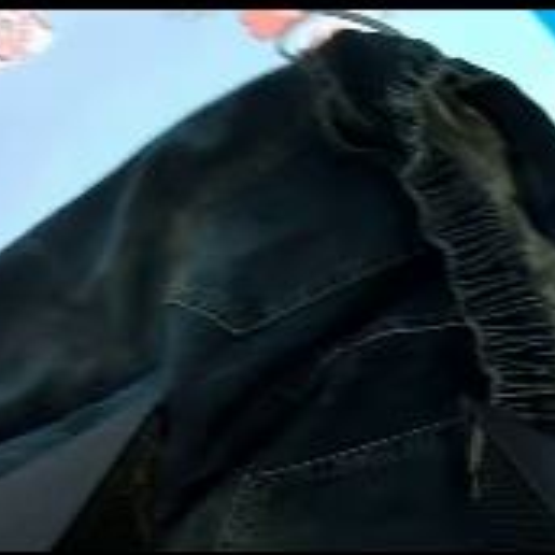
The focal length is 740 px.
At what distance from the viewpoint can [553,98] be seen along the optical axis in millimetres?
518

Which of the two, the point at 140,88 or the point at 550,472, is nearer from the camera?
the point at 550,472

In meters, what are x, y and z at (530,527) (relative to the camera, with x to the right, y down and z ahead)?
(0.049, 0.048, 0.142)

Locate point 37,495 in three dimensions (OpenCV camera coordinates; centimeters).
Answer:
(-3.8, 3.4, 11.5)

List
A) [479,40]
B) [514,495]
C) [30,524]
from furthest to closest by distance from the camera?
[479,40], [514,495], [30,524]

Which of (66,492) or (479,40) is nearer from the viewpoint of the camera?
(66,492)

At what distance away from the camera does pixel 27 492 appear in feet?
0.379

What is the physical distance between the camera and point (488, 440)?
0.543 ft

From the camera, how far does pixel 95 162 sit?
1.915 ft

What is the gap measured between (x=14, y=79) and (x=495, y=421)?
574 millimetres

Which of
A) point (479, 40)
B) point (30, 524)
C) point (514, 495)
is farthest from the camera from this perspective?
point (479, 40)

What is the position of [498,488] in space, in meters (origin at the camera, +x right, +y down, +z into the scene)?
(0.048, 0.046, 0.159)

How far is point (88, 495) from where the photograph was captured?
12.7cm

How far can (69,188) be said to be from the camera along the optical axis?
580 mm

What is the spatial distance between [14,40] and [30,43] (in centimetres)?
1.9

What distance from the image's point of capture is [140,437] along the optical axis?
0.154m

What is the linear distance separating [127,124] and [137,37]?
81mm

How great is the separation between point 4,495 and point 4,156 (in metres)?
0.539

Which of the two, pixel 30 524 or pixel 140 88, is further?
pixel 140 88

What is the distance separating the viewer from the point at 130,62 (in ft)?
1.991

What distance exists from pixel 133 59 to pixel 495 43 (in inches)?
10.98

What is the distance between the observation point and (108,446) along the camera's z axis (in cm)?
13.9

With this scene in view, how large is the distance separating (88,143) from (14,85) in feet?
0.326
